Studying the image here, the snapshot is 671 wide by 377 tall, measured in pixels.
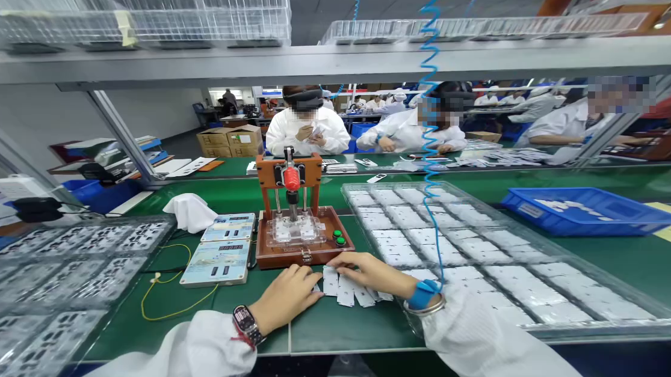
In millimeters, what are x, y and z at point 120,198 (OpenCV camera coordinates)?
(-889, 54, 609)

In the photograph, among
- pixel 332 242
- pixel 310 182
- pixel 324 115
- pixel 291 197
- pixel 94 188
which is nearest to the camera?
pixel 291 197

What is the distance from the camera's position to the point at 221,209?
100.3 cm

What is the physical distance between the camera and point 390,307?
0.34 m

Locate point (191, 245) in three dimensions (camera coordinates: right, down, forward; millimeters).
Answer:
(-362, 190, 407)

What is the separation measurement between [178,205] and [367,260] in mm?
450

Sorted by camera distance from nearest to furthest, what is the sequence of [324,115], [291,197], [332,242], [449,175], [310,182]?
[291,197], [310,182], [332,242], [324,115], [449,175]

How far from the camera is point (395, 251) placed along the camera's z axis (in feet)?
1.47

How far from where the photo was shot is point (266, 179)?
343 millimetres

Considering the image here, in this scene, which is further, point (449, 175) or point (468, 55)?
point (449, 175)

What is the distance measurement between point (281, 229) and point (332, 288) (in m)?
0.17

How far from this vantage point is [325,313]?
1.027 ft

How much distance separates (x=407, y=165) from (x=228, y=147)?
5.891 feet

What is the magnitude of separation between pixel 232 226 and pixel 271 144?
769 millimetres

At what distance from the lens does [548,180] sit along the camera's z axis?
1.31 m

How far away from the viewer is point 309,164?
0.35 meters

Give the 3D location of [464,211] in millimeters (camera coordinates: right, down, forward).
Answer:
(365, 89, 642)

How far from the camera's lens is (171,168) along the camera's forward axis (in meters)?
0.86

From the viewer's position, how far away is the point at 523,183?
195.0 centimetres

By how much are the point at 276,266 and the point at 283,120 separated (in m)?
1.00

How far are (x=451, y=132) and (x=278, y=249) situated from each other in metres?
1.44

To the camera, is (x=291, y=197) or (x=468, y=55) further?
(x=468, y=55)
